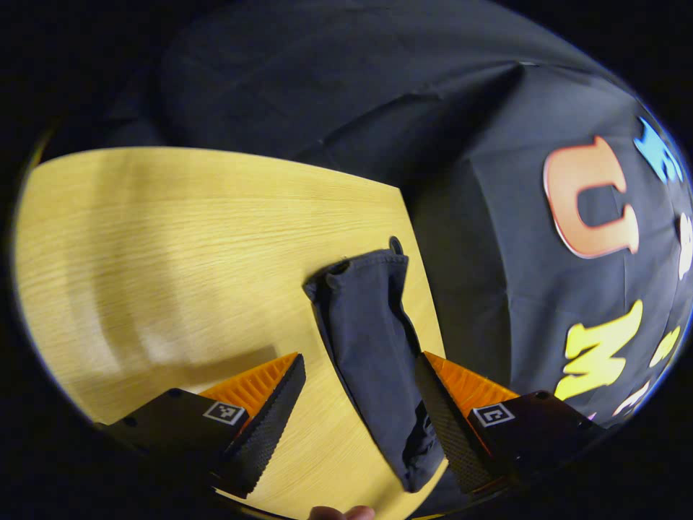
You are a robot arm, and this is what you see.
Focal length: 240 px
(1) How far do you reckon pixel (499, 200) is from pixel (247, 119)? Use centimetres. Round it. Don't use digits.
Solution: sixty centimetres
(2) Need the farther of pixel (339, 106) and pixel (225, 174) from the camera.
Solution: pixel (339, 106)
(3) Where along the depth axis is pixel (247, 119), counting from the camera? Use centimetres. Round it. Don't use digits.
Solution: forty-two centimetres
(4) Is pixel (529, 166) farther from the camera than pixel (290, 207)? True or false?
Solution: true
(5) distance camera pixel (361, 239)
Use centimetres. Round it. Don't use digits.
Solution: thirty-one centimetres
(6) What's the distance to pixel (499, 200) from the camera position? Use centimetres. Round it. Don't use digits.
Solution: thirty-eight centimetres
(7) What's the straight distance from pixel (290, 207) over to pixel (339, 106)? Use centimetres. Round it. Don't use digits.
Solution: forty centimetres
